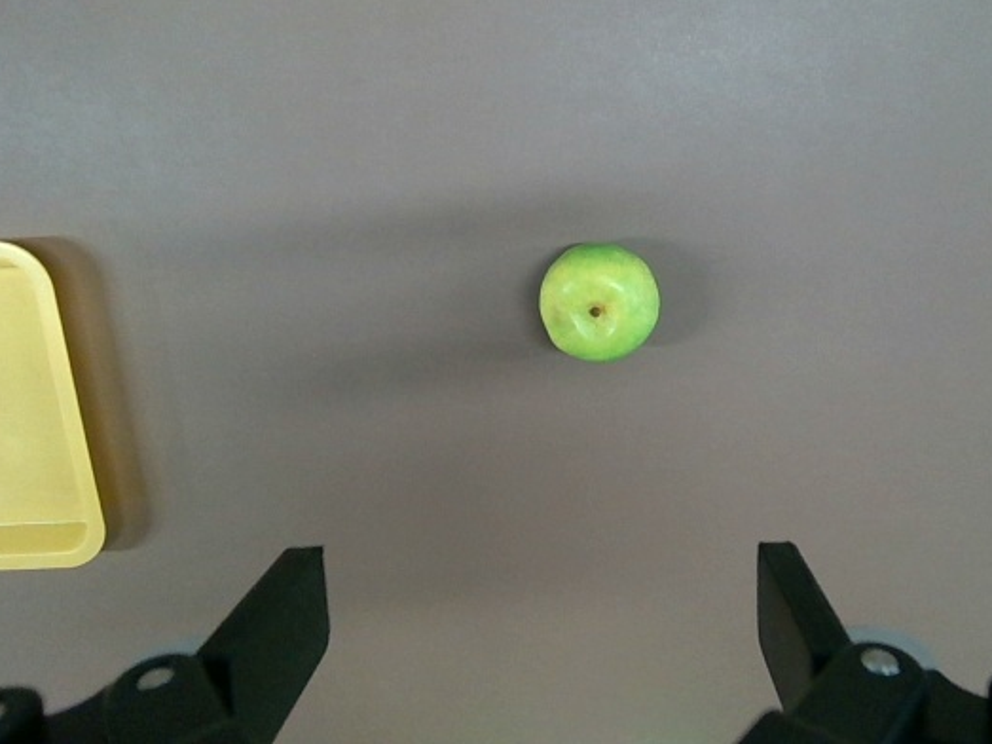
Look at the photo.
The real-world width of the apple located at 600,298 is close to 0.080 m.
